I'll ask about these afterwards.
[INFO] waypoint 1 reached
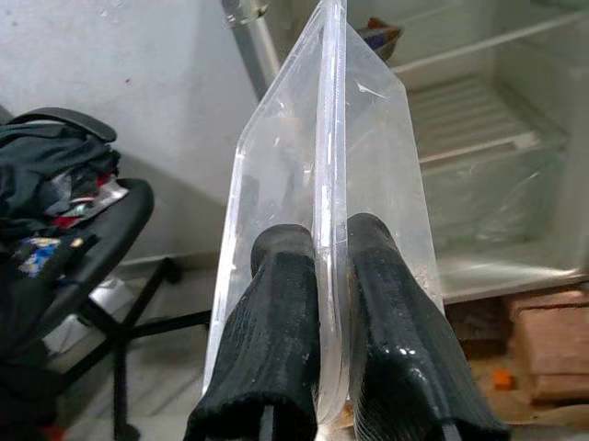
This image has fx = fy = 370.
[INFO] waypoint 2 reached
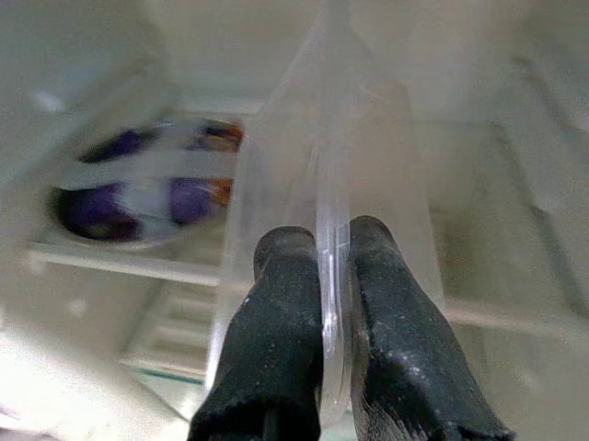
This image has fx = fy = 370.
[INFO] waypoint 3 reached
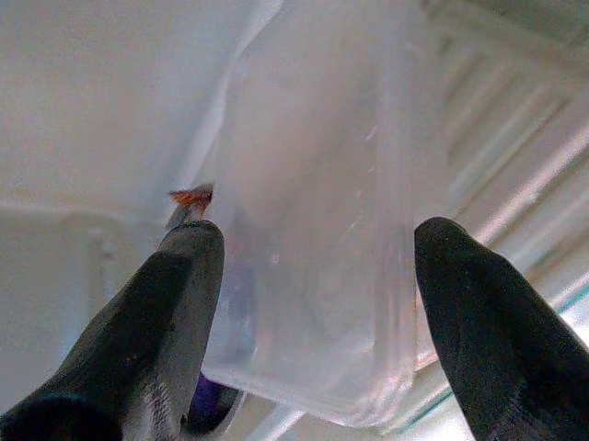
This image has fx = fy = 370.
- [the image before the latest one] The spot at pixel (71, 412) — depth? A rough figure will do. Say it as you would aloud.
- Three hundred forty-nine millimetres.
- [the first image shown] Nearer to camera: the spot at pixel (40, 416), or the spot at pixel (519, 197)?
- The spot at pixel (519, 197).
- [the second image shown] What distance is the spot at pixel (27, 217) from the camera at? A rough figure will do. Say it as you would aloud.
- Two hundred seventy-nine millimetres.
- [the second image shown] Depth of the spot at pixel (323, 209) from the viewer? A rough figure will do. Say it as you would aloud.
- Ninety-one millimetres.
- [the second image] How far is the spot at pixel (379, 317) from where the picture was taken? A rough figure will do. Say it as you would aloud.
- Sixty-one millimetres.
